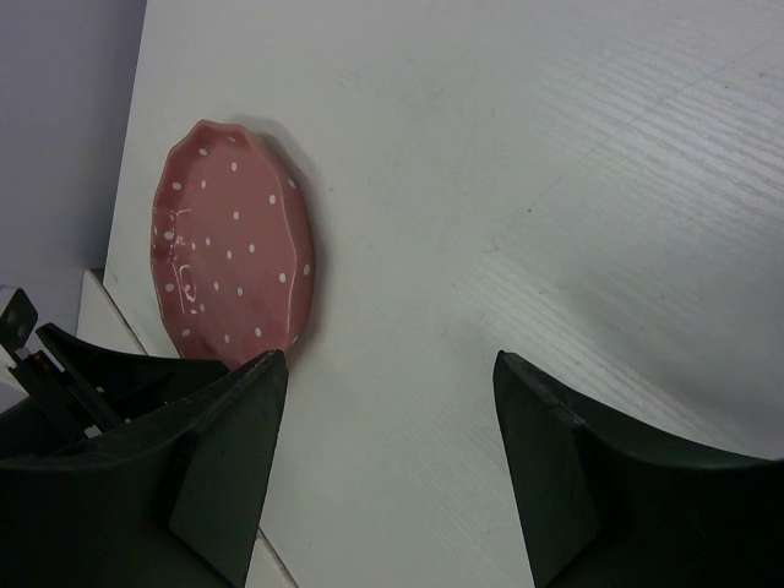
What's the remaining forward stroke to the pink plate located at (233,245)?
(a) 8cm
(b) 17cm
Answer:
b
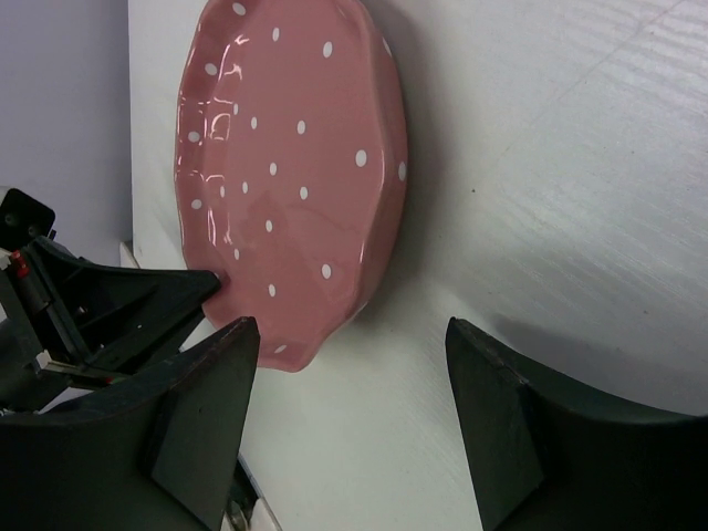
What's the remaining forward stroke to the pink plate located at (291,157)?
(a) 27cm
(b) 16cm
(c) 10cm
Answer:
c
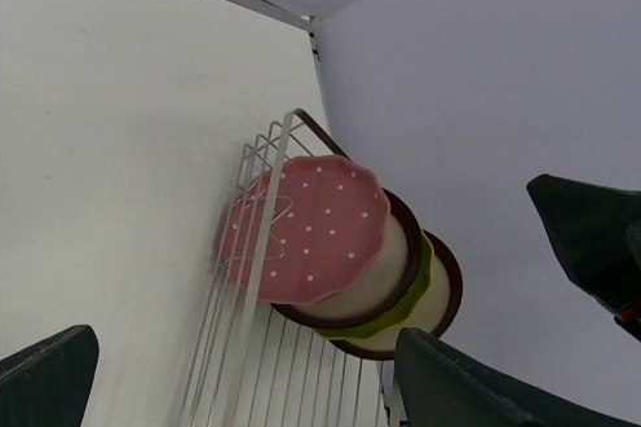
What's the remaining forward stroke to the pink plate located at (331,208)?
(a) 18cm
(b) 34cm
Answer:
b
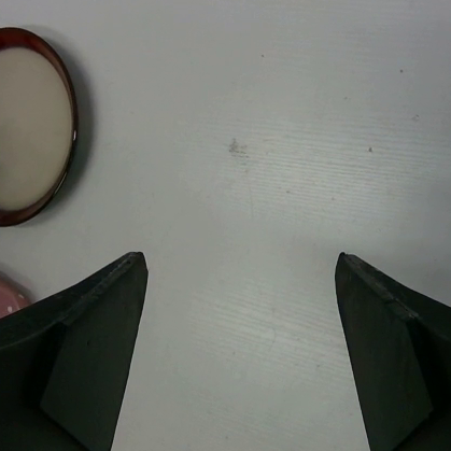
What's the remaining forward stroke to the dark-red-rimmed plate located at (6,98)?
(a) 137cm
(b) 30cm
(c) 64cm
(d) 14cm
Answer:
b
